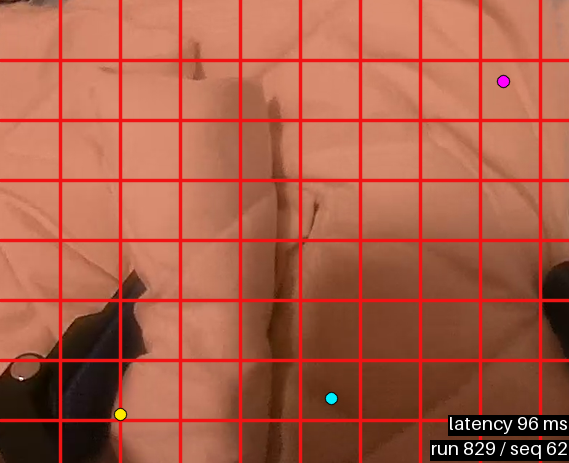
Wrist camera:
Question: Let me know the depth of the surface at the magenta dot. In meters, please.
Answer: 0.109

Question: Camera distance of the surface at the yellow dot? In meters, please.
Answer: 0.084

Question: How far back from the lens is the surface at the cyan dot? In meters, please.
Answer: 0.095

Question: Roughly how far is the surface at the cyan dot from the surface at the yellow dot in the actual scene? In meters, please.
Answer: 0.046

